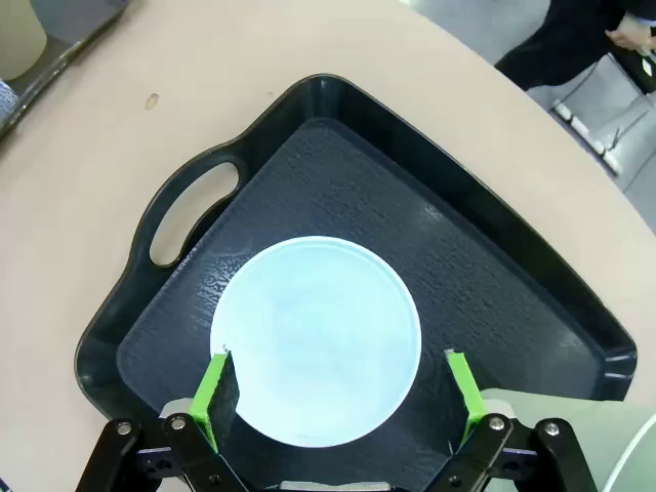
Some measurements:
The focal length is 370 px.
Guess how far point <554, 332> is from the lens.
The depth is 10.6 in.
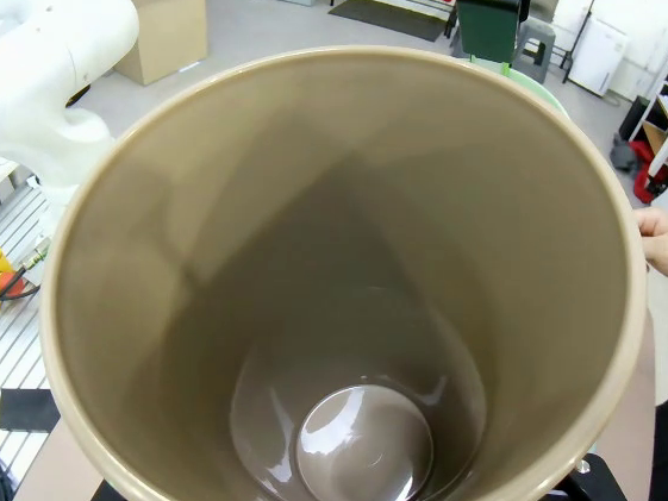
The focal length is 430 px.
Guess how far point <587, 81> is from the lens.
The depth is 109.6 in.
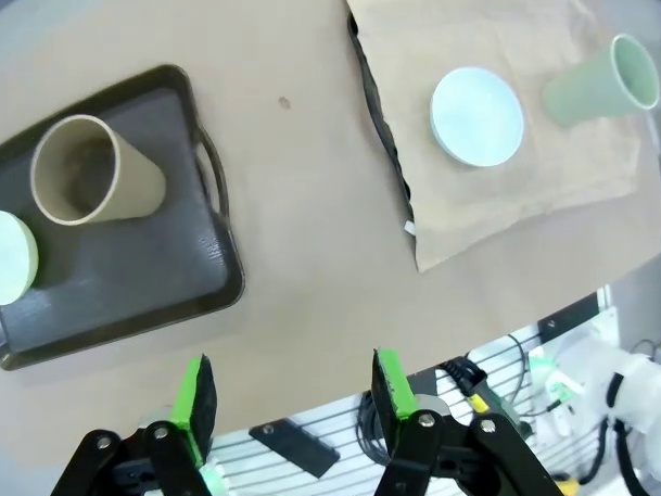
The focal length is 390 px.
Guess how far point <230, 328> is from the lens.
The depth is 17.3 in.
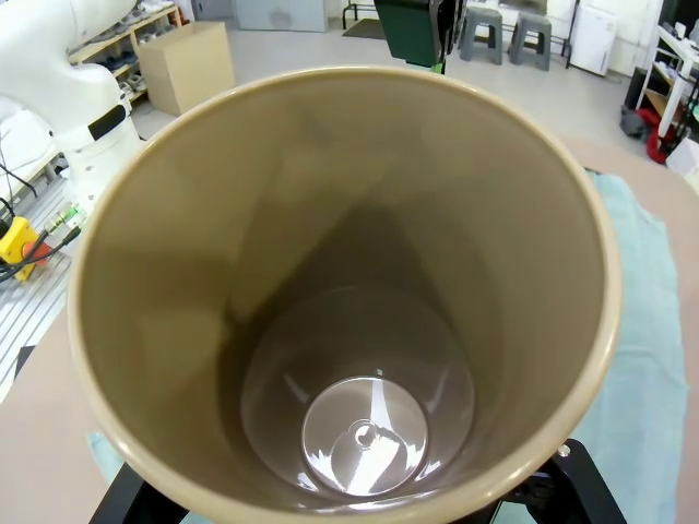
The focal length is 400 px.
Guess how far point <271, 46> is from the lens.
The depth is 119.1 in.
